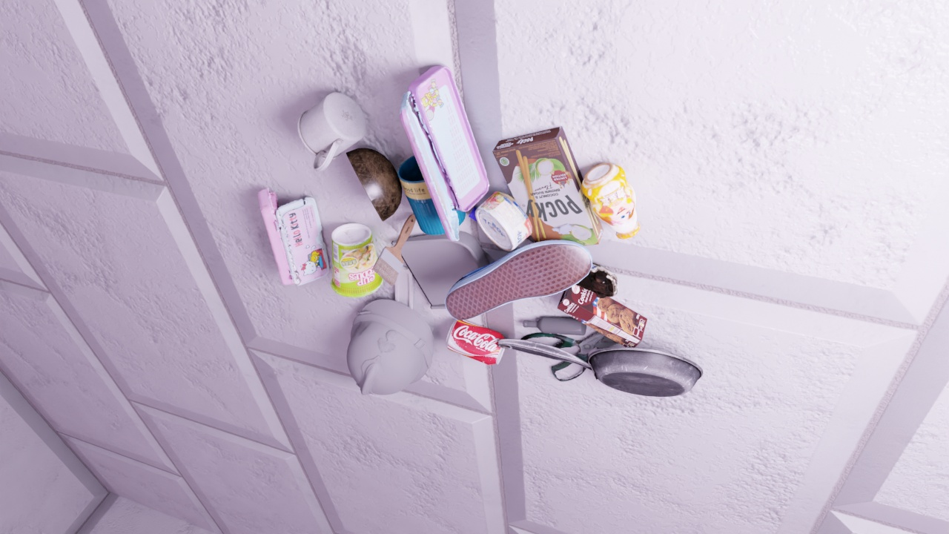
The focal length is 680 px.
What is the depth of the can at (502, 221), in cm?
104.0
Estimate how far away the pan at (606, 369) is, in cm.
117.4
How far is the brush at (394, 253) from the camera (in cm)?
111.6
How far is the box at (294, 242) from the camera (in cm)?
128.8
